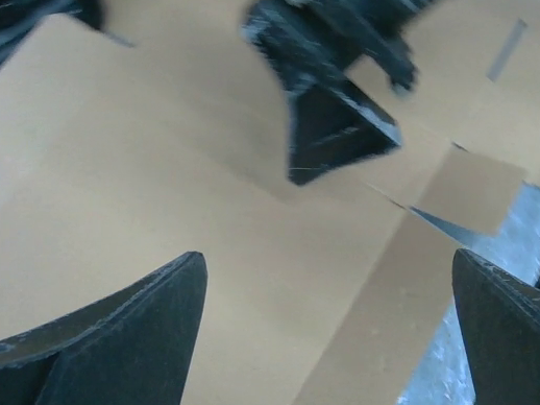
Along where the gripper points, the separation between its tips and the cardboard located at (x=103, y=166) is 6.0 inches.
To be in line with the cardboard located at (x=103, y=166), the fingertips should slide 6.6 inches to the left.
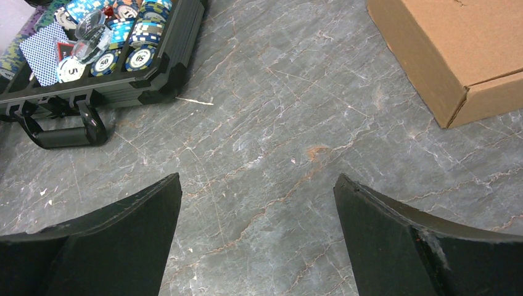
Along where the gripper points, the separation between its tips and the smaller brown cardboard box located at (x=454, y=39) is 3.8 inches.
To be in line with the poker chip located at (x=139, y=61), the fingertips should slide 5.4 inches to the left.
